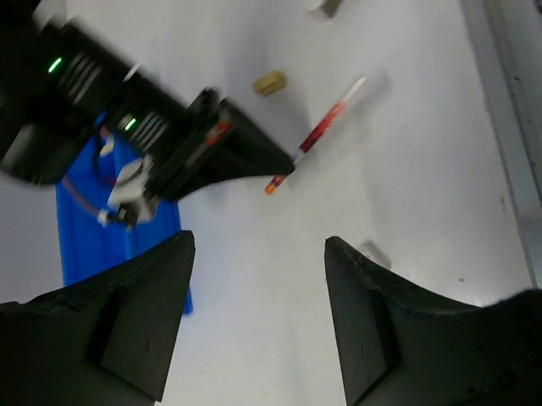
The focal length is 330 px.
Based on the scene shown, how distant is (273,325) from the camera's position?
37.2cm

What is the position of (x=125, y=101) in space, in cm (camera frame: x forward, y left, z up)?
(24.3, 10.7, 7.7)

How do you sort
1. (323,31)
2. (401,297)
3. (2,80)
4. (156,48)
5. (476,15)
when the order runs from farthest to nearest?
(156,48), (323,31), (476,15), (2,80), (401,297)

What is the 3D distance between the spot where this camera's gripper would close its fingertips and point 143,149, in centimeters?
16.1

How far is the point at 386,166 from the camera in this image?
305 mm

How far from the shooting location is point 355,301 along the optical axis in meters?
0.096

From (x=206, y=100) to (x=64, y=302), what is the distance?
0.237 m

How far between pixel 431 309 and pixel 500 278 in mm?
237

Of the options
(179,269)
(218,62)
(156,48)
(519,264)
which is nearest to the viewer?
(179,269)

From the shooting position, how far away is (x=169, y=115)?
0.259 meters

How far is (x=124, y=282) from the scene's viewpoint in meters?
0.088

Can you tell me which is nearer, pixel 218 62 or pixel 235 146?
pixel 235 146

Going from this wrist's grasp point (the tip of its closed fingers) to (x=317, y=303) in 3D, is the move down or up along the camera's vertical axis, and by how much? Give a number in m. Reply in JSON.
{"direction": "down", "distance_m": 0.083}

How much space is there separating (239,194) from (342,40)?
0.204m

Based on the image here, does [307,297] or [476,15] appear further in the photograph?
[307,297]

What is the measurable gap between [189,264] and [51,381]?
0.285 feet

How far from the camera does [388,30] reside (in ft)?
1.008

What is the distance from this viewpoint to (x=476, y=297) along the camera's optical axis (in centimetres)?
26.0

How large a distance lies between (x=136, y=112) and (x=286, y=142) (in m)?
0.170

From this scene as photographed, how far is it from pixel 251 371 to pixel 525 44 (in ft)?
1.334

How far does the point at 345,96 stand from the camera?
328 millimetres

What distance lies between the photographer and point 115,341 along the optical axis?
79mm

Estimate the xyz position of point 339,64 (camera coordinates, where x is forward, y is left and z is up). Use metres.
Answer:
(0.336, -0.069, 0.143)

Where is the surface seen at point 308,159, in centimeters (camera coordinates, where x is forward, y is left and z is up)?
(35.3, -4.0, 4.9)

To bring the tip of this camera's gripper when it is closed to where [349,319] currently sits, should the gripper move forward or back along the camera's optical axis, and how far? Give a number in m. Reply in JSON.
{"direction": "back", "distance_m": 0.046}

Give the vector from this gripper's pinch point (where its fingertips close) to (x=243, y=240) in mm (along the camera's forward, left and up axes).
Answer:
(253, 27, -25)

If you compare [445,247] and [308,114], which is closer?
[445,247]
